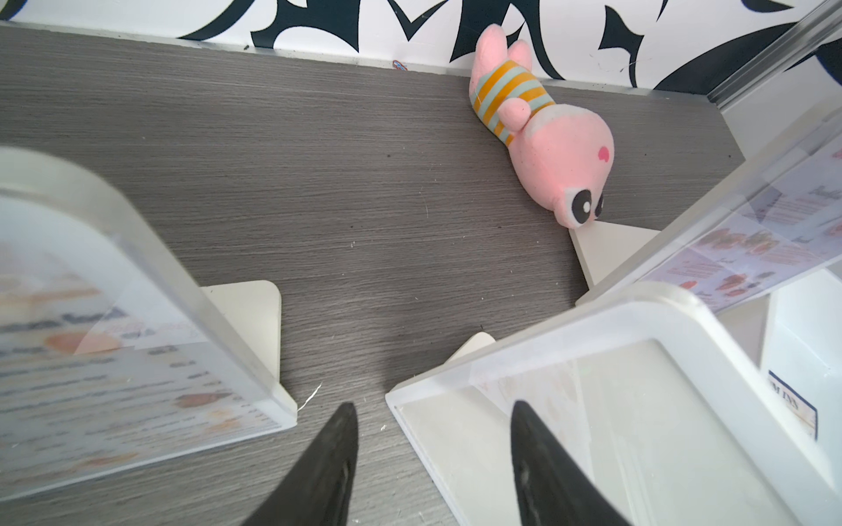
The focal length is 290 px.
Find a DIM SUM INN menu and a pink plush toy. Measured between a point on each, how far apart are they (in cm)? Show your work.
DIM SUM INN menu: at (115, 340), depth ≈ 8.0 cm
Pink plush toy: at (547, 136), depth ≈ 27.6 cm
Offset across the image ≈ 23.2 cm
Depth offset = 27.6 - 8.0 = 19.6 cm
Distance = sqrt(offset across the image^2 + depth offset^2) = sqrt(23.2^2 + 19.6^2) = 30.4 cm
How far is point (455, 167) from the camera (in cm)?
33.2
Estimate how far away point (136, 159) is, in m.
0.25
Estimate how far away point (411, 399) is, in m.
0.20
